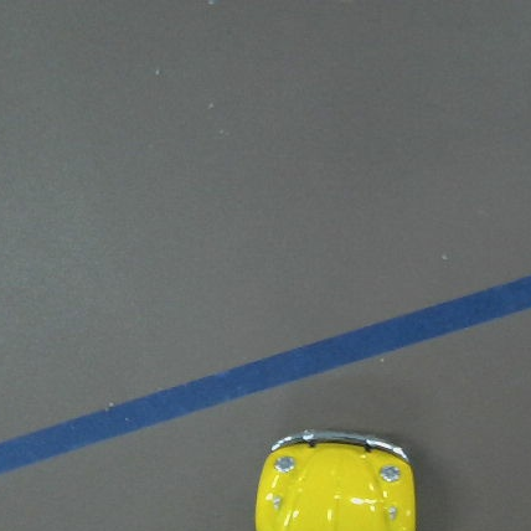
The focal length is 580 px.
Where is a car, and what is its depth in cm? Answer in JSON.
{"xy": [336, 490], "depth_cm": 16.3}
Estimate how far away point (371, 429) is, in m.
0.19
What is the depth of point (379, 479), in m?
0.17
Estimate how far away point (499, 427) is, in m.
0.19
